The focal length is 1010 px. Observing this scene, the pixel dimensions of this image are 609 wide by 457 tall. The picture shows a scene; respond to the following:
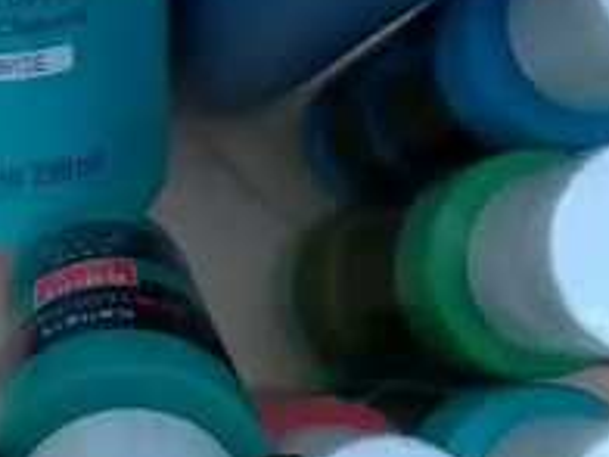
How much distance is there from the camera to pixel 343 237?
19.7 centimetres

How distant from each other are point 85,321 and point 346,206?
0.110 meters

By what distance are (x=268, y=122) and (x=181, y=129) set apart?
1.9 cm

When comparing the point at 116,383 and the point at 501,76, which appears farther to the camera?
the point at 501,76

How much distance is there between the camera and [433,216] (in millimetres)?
157

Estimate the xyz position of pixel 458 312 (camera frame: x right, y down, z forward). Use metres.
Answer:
(0.021, 0.012, 0.152)

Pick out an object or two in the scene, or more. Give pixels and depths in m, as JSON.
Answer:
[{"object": "small teal bottle", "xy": [100, 334], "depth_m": 0.110}]

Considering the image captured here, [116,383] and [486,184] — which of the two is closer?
[116,383]

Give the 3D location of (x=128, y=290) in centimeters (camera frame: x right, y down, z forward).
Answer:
(-2.1, 0.7, 12.2)

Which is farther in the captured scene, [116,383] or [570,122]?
[570,122]

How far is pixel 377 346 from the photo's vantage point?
186 mm

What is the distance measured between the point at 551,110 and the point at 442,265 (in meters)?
0.025

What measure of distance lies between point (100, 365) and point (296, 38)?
0.248 ft

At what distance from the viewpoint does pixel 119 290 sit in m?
0.122

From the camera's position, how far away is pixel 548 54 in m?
0.143

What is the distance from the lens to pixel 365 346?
18.9 centimetres

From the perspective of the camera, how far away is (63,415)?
99mm

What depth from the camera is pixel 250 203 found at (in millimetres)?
229
